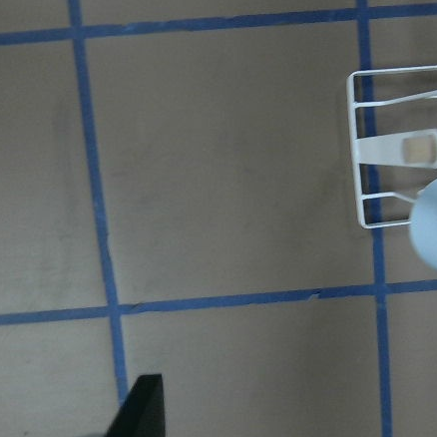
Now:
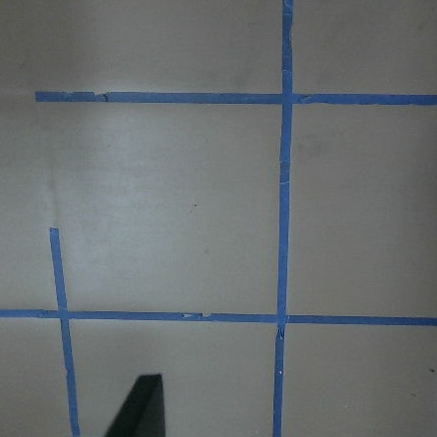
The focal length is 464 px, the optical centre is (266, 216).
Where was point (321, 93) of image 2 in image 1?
[151, 301]
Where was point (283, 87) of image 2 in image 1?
[108, 298]
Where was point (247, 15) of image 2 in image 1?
[58, 230]
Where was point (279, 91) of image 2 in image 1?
[104, 303]
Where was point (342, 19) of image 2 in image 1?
[162, 225]
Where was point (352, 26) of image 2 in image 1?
[174, 231]
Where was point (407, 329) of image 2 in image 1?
out of view
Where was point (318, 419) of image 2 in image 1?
out of view
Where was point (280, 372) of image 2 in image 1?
out of view
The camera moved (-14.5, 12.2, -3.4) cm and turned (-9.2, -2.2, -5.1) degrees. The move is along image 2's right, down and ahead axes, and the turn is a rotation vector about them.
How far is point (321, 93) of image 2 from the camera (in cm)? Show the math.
In image 1: (151, 301)
Lens distortion: small
Without the rotation = (151, 301) rotated by (9.2, 2.2, 5.1) degrees = (168, 216)
Parallax in x = 168 - 321 = -153 px
Pixels from centre = 168 - 266 = -98 px
Depth = (focal length * move right - pixels from centre * move ahead) / parallax = (464 * (-14.5) - (-98) * (-3.4)) / (-153) = (-6728 - 333.2) / (-153) = -7061.2 / (-153) = 46.2 cm
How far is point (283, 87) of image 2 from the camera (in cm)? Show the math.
In image 1: (108, 298)
Lens distortion: small
Without the rotation = (108, 298) rotated by (9.2, 2.2, 5.1) degrees = (126, 209)
Parallax in x = 126 - 283 = -157 px
Pixels from centre = 126 - 266 = -140 px
Depth = (focal length * move right - pixels from centre * move ahead) / parallax = (464 * (-14.5) - (-140) * (-3.4)) / (-157) = (-6728 - 476) / (-157) = -7204 / (-157) = 45.9 cm
